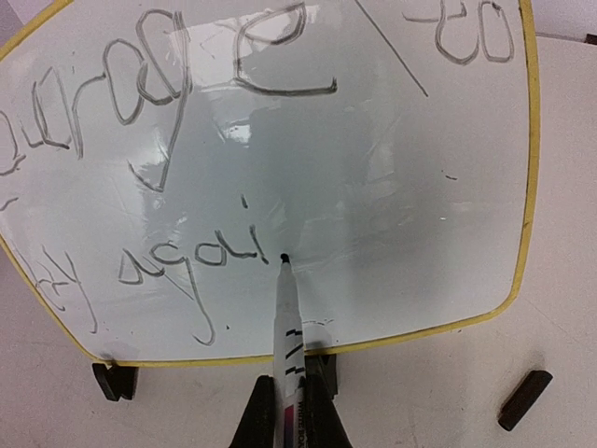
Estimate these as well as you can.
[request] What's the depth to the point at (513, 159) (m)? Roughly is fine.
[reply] Approx. 0.11 metres
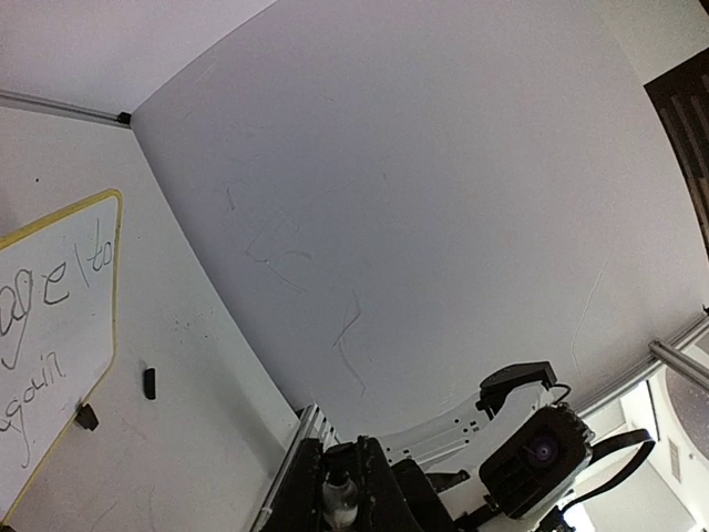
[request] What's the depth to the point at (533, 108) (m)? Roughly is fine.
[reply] Approx. 0.60 metres
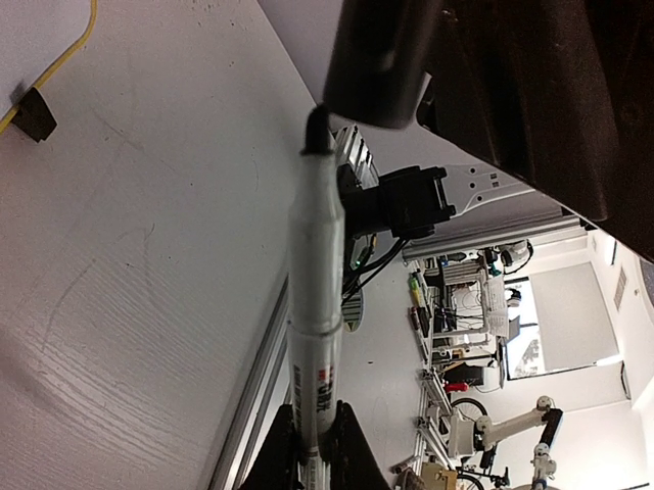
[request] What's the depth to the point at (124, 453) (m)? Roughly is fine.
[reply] Approx. 0.17 metres
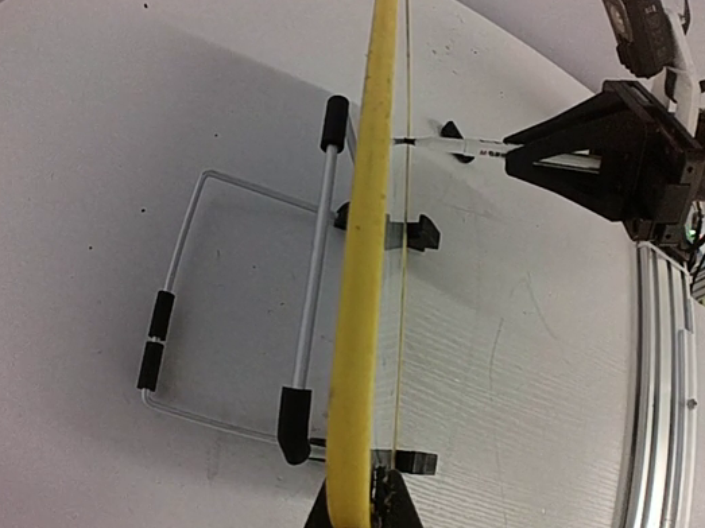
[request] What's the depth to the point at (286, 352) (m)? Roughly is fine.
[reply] Approx. 0.27 metres
